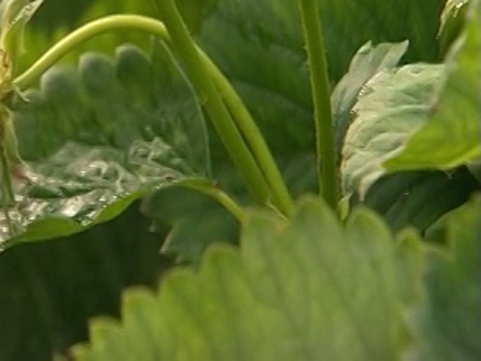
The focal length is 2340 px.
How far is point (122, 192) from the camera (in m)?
0.365
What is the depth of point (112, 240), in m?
0.423
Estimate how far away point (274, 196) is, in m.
0.353
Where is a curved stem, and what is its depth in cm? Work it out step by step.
Location: (214, 70)
Opposite edges: (70, 33), (291, 201)
Size in the image = √((291 − 70)² + (201 − 33)²) = 278 px
Physical size ≈ 4.3 cm
Depth = focal length × physical size ÷ size in the image = 2340 × 4.3 ÷ 278 = 36.2 cm
